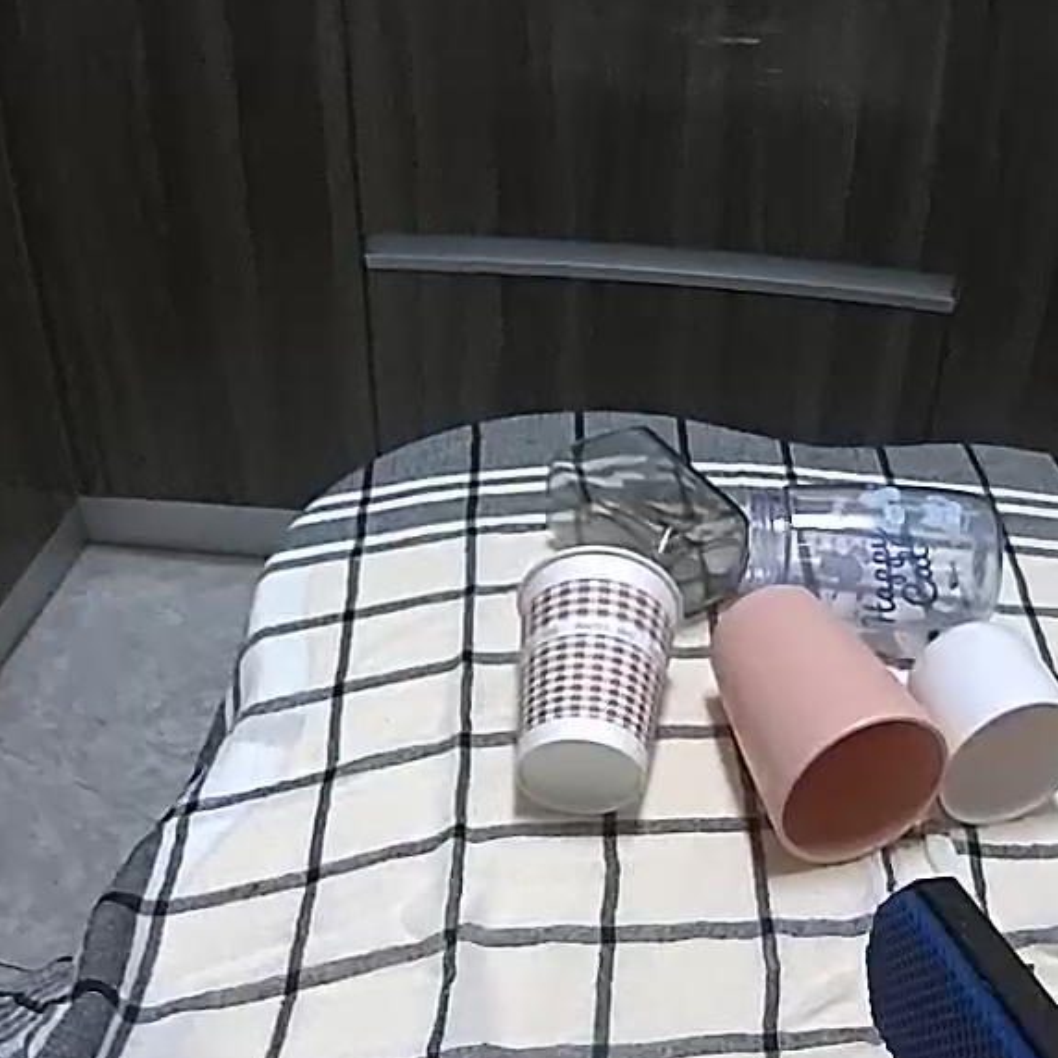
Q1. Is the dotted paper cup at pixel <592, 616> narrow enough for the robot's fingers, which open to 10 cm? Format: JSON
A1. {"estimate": true}

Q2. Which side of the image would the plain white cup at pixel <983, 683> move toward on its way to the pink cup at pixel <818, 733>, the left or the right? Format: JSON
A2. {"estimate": "left"}

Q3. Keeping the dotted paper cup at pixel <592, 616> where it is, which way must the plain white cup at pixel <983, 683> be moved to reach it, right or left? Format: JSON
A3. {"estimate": "left"}

